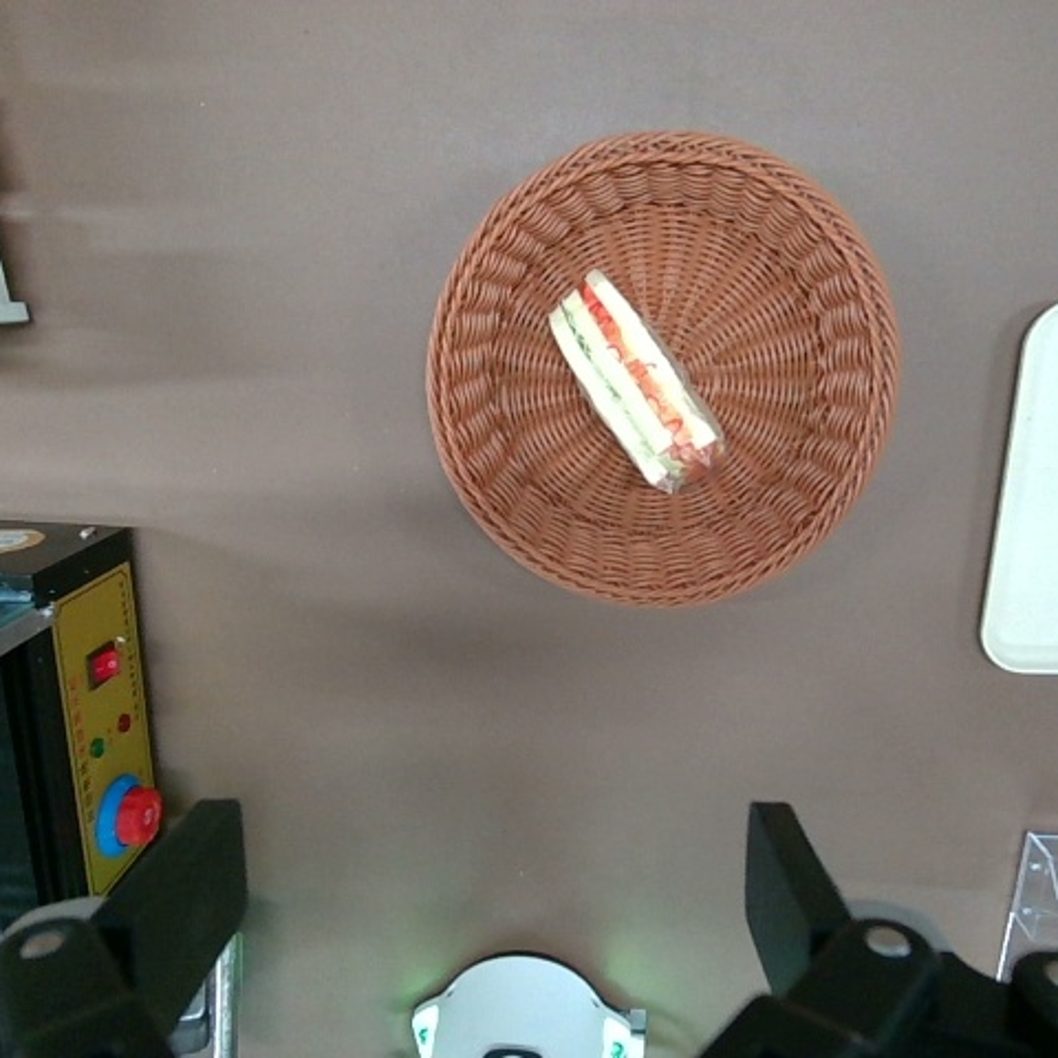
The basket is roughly 29.2 cm across.
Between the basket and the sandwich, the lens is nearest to the sandwich.
